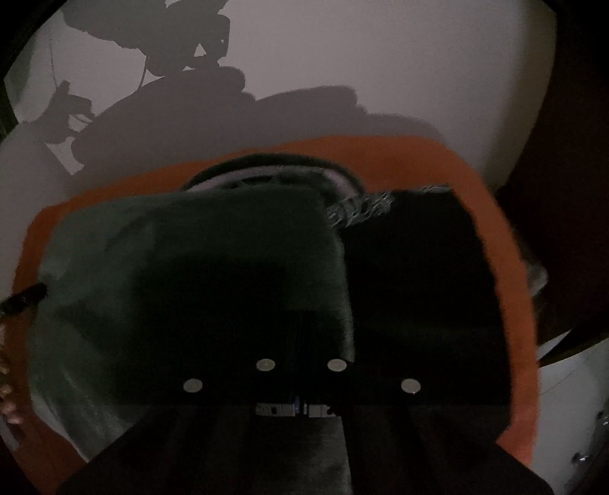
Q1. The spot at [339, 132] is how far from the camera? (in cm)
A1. About 51.0cm from the camera.

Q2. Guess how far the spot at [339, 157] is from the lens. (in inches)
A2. Depth: 16.8in.

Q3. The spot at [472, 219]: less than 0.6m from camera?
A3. Yep

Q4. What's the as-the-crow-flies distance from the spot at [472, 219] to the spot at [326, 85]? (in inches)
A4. I'd say 16.1in.

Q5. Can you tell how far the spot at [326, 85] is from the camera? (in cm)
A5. Estimated at 41.2cm.

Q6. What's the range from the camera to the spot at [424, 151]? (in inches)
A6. 17.0in, roughly.

